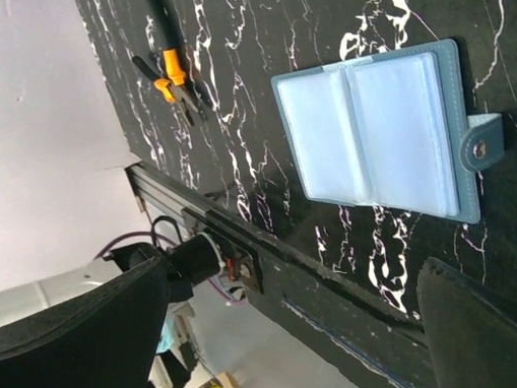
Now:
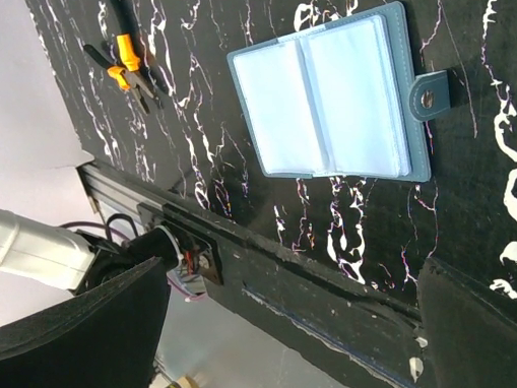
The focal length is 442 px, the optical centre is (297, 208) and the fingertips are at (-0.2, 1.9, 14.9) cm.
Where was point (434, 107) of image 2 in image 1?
[487, 157]
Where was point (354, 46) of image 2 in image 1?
[402, 82]
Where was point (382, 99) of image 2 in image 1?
[429, 137]
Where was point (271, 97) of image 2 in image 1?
[315, 124]
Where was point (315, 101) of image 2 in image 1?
[359, 131]
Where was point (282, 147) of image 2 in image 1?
[325, 173]
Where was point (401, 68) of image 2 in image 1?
[452, 108]
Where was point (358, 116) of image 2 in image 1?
[404, 151]
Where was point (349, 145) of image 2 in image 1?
[394, 179]
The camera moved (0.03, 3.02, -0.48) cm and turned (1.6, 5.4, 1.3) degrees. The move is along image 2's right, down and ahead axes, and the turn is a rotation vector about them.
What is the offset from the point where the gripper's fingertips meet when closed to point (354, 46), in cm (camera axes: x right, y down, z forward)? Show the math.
In image 1: (402, 82)
Lens distortion: small
Corrected for the turn = (402, 82) rotated by (-1.6, -5.4, -1.3) degrees = (356, 95)
Parallax in y = 95 - 46 = 49 px
Pixels from centre = 95 - 208 = -113 px
Depth = (focal length · move down - pixels from centre · move ahead) / parallax = (442 · 3.02 - (-113) · (-0.48)) / 49 = (1334.84 - 54.24) / 49 = 1280.6 / 49 = 26.1 cm
Right of the camera = (x - centre x) · depth / focal length = (354 - 297) · 26.1 / 442 = 3.4 cm
Down from the camera = (y - centre y) · depth / focal length = (46 - 208) · 26.1 / 442 = -9.6 cm
Offset = (right, down, depth) - fingertips = (3.4, -9.6, 26.1) - (-0.2, 1.9, 14.9) = (3.6, -11.5, 11.2) cm
Is that point where the fingertips would close? no
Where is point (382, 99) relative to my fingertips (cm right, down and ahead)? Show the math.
In image 1: (429, 137)
Lens distortion: small
Corrected for the turn = (429, 137) rotated by (-1.6, -5.4, -1.3) degrees = (383, 149)
Parallax in y = 149 - 99 = 50 px
Pixels from centre = 149 - 208 = -59 px
Depth = (focal length · move down - pixels from centre · move ahead) / parallax = (442 · 3.02 - (-59) · (-0.48)) / 50 = (1334.84 - 28.32) / 50 = 1306.52 / 50 = 26.1 cm
Right of the camera = (x - centre x) · depth / focal length = (382 - 297) · 26.1 / 442 = 5.0 cm
Down from the camera = (y - centre y) · depth / focal length = (99 - 208) · 26.1 / 442 = -6.4 cm
Offset = (right, down, depth) - fingertips = (5.0, -6.4, 26.1) - (-0.2, 1.9, 14.9) = (5.2, -8.3, 11.2) cm
Is that point where the fingertips would close? no
